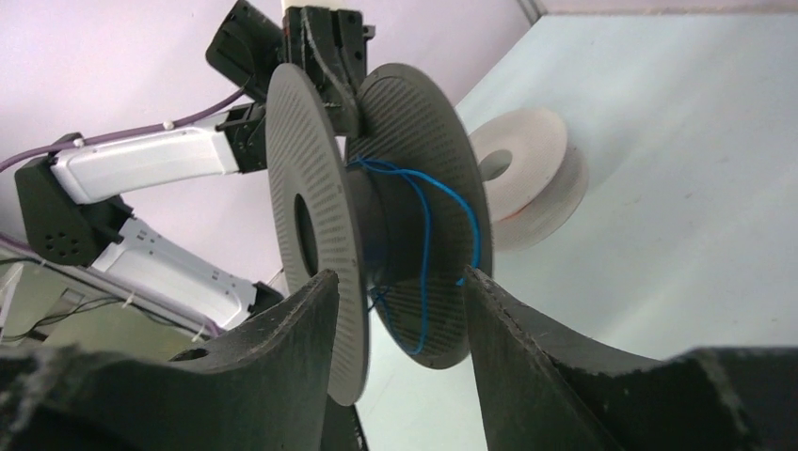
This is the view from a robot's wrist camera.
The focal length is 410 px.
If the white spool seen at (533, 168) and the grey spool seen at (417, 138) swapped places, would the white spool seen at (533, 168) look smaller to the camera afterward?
No.
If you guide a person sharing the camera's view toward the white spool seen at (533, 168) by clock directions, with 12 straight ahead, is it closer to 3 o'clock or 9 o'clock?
3 o'clock.
